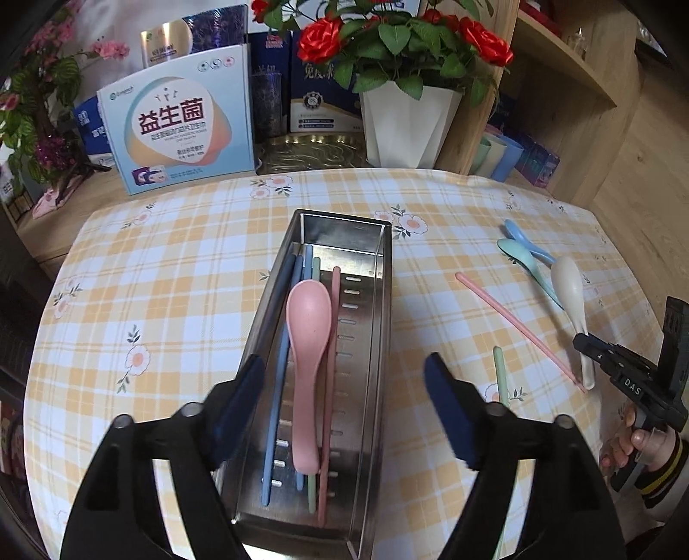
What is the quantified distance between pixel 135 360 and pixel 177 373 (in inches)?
2.02

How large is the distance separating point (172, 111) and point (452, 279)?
48.1cm

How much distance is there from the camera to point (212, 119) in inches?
12.93

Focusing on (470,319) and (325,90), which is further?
(325,90)

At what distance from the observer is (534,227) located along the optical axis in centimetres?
37.7

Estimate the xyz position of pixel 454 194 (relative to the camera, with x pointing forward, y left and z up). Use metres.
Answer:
(0.377, -0.178, 0.146)

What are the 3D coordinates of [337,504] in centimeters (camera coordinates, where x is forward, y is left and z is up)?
(13.9, 0.4, -15.2)

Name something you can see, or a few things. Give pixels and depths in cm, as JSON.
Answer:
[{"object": "printed box", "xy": [181, 134], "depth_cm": 32.8}, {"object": "pink chopstick", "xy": [331, 366], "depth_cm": 20.3}, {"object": "long steel tray", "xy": [383, 302], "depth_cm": 20.0}, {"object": "pink spoon", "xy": [308, 336], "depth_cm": 20.1}]

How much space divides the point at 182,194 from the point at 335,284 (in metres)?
0.287

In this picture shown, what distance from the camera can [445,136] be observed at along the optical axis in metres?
0.371

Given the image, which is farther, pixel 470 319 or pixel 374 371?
pixel 470 319

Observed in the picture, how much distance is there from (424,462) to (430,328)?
0.398 feet

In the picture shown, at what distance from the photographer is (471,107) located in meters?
0.317

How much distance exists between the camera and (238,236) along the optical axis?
11.25 inches

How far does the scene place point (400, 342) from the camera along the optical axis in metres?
0.224

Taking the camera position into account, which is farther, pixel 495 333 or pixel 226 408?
pixel 495 333

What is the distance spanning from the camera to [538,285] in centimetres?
28.8

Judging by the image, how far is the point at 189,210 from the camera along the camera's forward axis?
31.0 centimetres
